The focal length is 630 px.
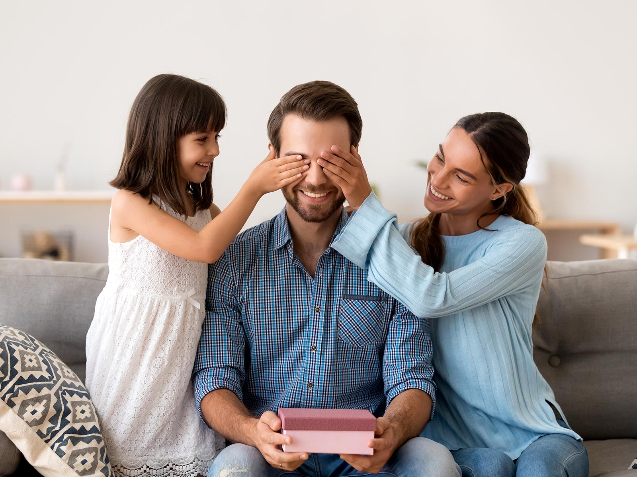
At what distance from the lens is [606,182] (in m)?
5.24

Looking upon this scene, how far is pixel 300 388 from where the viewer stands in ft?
5.12

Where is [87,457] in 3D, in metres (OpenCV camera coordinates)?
(-0.50, 0.47, 1.36)

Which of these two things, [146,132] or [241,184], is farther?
[241,184]

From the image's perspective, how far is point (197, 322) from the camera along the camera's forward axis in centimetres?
158

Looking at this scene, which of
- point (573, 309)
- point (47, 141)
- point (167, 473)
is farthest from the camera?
point (47, 141)

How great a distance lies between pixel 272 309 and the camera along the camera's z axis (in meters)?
1.62

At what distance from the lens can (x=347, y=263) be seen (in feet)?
5.42

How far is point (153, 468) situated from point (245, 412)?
0.91ft

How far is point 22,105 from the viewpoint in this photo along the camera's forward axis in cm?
485

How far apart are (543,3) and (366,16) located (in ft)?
4.73

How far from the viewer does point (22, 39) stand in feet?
15.8

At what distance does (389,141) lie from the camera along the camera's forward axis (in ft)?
16.7

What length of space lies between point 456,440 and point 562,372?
0.50 metres

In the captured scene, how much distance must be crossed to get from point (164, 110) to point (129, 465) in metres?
0.88

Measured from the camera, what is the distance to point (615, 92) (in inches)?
202

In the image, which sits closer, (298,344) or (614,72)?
(298,344)

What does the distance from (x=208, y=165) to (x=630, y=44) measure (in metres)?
4.63

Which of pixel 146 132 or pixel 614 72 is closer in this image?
pixel 146 132

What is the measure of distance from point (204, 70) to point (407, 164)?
178cm

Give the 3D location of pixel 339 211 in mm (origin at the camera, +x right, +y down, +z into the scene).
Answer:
(55, -73, 1689)

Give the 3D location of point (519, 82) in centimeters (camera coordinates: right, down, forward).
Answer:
(163, -126, 507)

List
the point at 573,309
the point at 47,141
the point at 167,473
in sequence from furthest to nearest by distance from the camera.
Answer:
the point at 47,141 → the point at 573,309 → the point at 167,473
